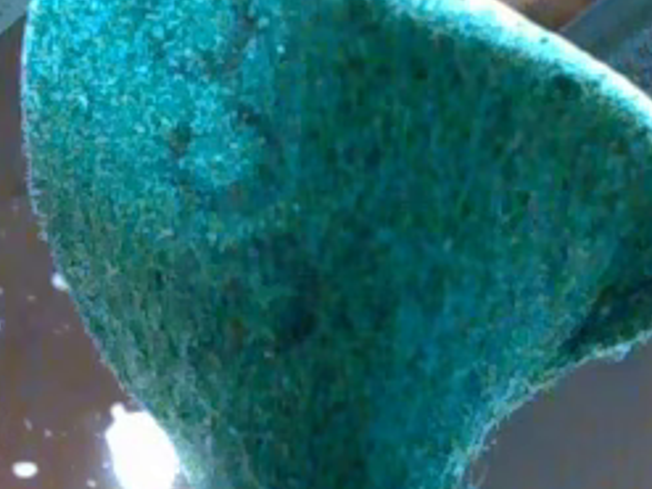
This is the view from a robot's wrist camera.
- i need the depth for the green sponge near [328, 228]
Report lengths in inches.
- 2.5 inches.
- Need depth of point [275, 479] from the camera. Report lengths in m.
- 0.066 metres.
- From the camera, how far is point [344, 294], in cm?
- 6.4 centimetres.
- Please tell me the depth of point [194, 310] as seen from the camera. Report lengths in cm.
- 6.8 centimetres.
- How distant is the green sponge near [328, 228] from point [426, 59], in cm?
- 1.4 centimetres.
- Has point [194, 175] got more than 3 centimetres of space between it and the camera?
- Yes.
